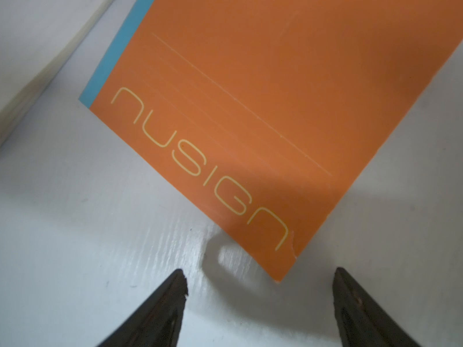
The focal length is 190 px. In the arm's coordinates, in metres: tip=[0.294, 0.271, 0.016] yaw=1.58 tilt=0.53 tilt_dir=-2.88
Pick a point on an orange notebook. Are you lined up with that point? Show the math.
Orange notebook: pixel (275, 104)
Where the gripper would land: (256, 272)
Gap right in the picture ≈ 0.010 m
Gap up in the picture ≈ 0.083 m
Picture right, in the arm's axes = (cos(yaw), sin(yaw)) = (cos(1.58), sin(1.58)) = (-0.009, 1.000)
Picture up, in the arm's axes = (-sin(yaw), cos(yaw)) = (-1.000, -0.009)
Move = gap right * picture right + gap up * picture up = 0.010 * (-0.009, 1.000) + 0.083 * (-1.000, -0.009) = (-0.083, 0.009) m
Goal = tip + move = (0.294, 0.271) + (-0.083, 0.009) = (0.211, 0.280) m
Length of the move = sqrt((-0.083)^2 + 0.009^2) = 0.083 m
Lined up (within 0.02 m)? 0.083 >= 0.02, so no
